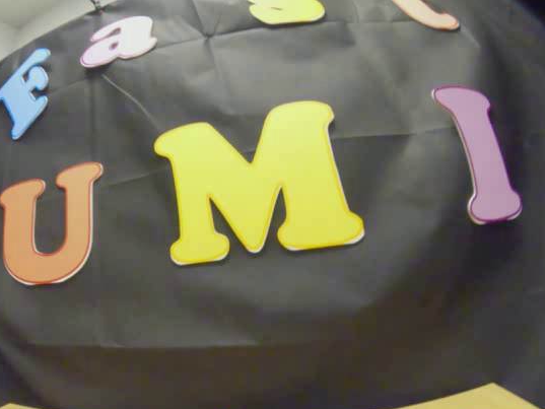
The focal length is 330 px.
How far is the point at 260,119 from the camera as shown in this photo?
0.656 meters

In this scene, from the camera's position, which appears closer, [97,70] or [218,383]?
[218,383]

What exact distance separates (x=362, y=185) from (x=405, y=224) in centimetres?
10.9

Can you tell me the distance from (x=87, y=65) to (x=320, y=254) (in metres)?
0.854

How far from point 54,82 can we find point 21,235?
56.5 cm

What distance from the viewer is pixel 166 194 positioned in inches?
25.18

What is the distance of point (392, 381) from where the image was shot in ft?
1.653

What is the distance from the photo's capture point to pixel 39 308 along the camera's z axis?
56.5 cm

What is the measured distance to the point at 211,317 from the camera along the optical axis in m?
0.555

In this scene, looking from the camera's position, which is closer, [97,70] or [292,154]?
[292,154]

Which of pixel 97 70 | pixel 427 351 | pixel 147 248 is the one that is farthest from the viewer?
pixel 97 70

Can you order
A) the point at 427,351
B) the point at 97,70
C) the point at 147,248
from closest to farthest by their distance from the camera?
the point at 427,351 → the point at 147,248 → the point at 97,70

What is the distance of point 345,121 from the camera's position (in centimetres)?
62.8

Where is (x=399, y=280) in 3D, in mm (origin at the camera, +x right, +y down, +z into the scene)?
(233, 134, 537)

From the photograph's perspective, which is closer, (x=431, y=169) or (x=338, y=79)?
(x=431, y=169)

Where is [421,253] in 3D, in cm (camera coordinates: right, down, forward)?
(27.4, 7.8, 54.0)

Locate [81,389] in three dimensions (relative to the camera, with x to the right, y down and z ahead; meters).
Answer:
(-0.393, 0.447, 0.502)

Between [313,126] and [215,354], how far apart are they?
1.732ft

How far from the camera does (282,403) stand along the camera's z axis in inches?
20.01

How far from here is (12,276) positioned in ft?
1.949

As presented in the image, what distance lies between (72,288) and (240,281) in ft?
1.220

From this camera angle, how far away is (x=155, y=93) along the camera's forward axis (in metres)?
0.719

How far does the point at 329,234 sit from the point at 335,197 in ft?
0.255
